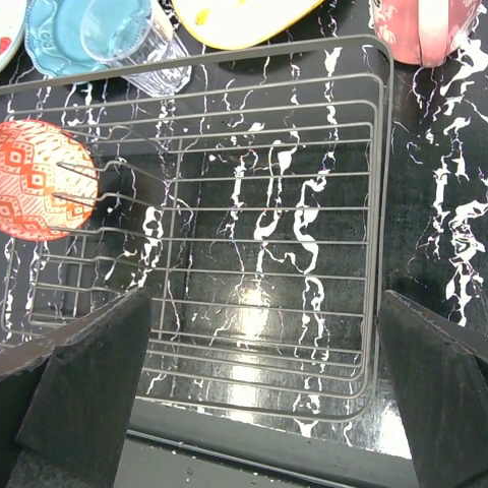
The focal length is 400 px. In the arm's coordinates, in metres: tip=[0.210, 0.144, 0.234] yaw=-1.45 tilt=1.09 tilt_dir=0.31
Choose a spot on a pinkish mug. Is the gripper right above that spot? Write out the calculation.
Pinkish mug: at (422, 31)
Spot straight below the gripper: (351, 313)
Gap right in the picture ≈ 0.073 m
Gap up in the picture ≈ 0.180 m
Picture right, in the arm's axes = (cos(yaw), sin(yaw)) = (cos(-1.45), sin(-1.45)) = (0.121, -0.993)
Picture up, in the arm's axes = (-sin(yaw), cos(yaw)) = (0.993, 0.121)
Move = gap right × picture right + gap up × picture up = 0.073 × (0.121, -0.993) + 0.180 × (0.993, 0.121) = (0.188, -0.051) m
New position = tip + move = (0.210, 0.144) + (0.188, -0.051) = (0.398, 0.093) m
Length of the move = √(0.188² + (-0.051)²) = 0.195 m
Lined up (within 0.02 m)? 0.195 ≥ 0.02, so no
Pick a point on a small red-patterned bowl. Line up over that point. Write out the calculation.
Small red-patterned bowl: at (13, 172)
Spot straight below the gripper: (351, 313)
Gap right in the picture ≈ -0.289 m
Gap up in the picture ≈ 0.134 m
Picture right, in the arm's axes = (cos(yaw), sin(yaw)) = (cos(-1.45), sin(-1.45)) = (0.121, -0.993)
Picture up, in the arm's axes = (-sin(yaw), cos(yaw)) = (0.993, 0.121)
Move = gap right × picture right + gap up × picture up = -0.289 × (0.121, -0.993) + 0.134 × (0.993, 0.121) = (0.098, 0.303) m
New position = tip + move = (0.210, 0.144) + (0.098, 0.303) = (0.308, 0.447) m
Length of the move = √(0.098² + 0.303²) = 0.318 m
Lined up before the move (within 0.02 m)? 0.318 ≥ 0.02, so no
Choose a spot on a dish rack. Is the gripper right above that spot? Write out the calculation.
Dish rack: at (239, 207)
Spot straight below the gripper: (351, 313)
Gap right in the picture ≈ -0.105 m
Gap up in the picture ≈ 0.106 m
Picture right, in the arm's axes = (cos(yaw), sin(yaw)) = (cos(-1.45), sin(-1.45)) = (0.121, -0.993)
Picture up, in the arm's axes = (-sin(yaw), cos(yaw)) = (0.993, 0.121)
Move = gap right × picture right + gap up × picture up = -0.105 × (0.121, -0.993) + 0.106 × (0.993, 0.121) = (0.093, 0.117) m
New position = tip + move = (0.210, 0.144) + (0.093, 0.117) = (0.303, 0.261) m
Length of the move = √(0.093² + 0.117²) = 0.149 m
Lined up (within 0.02 m)? 0.149 ≥ 0.02, so no
